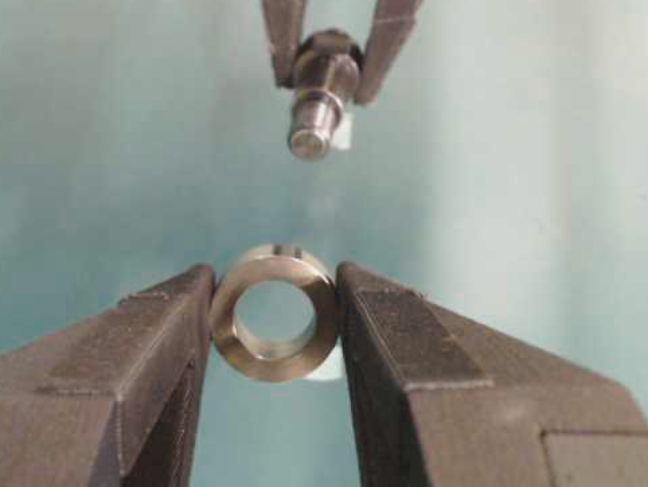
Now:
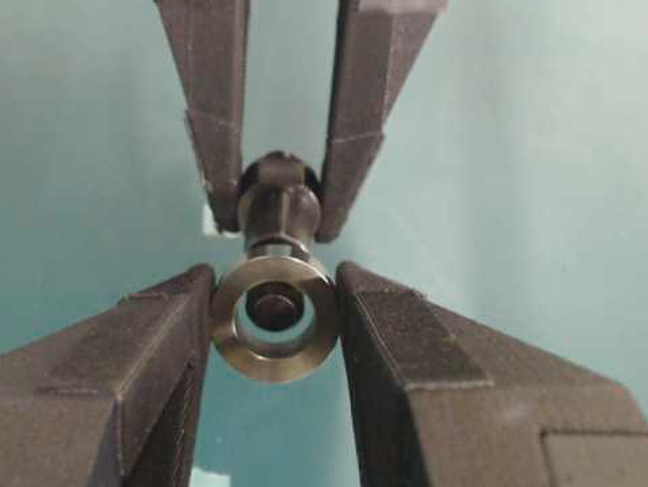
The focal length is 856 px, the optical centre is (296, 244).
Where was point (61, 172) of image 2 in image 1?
[130, 74]
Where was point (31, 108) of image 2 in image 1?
[106, 18]
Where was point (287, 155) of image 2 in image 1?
[340, 33]
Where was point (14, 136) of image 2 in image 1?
[90, 41]
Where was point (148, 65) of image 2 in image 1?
out of view
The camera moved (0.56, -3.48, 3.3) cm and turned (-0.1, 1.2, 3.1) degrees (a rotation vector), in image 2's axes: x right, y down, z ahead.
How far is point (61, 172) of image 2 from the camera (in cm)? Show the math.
Match in image 1: (130, 74)
Lens distortion: small
Corrected for the turn = (130, 74) rotated by (0.1, -1.2, -3.1) degrees = (102, 81)
Disparity in y = 81 - 172 = -91 px
Pixels from centre = 81 - 244 = -163 px
Depth = (focal length * move down - pixels from centre * move ahead) / disparity = (856 * (-3.48) - (-163) * 3.3) / (-91) = (-2978.88 - (-537.9)) / (-91) = -2440.98 / (-91) = 26.8 cm
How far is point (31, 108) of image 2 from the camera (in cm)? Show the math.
Match in image 1: (106, 18)
Lens distortion: small
Corrected for the turn = (106, 18) rotated by (0.1, -1.2, -3.1) degrees = (75, 26)
Disparity in y = 26 - 108 = -82 px
Pixels from centre = 26 - 244 = -218 px
Depth = (focal length * move down - pixels from centre * move ahead) / disparity = (856 * (-3.48) - (-218) * 3.3) / (-82) = (-2978.88 - (-719.4)) / (-82) = -2259.48 / (-82) = 27.6 cm
